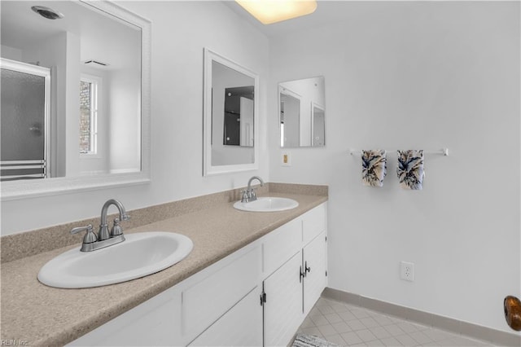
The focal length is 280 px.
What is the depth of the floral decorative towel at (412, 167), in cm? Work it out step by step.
Edges: (411, 149), (411, 189)
Real size ≈ 27.3 cm
Apparent size = 189 - 149 = 40 px
Depth = focal length · real size / apparent size = 280 · 27.3 / 40 = 191.1 cm
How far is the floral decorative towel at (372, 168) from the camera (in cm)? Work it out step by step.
Edges: (373, 149), (373, 186)
Real size ≈ 26.6 cm
Apparent size = 186 - 149 = 37 px
Depth = focal length · real size / apparent size = 280 · 26.6 / 37 = 201.3 cm
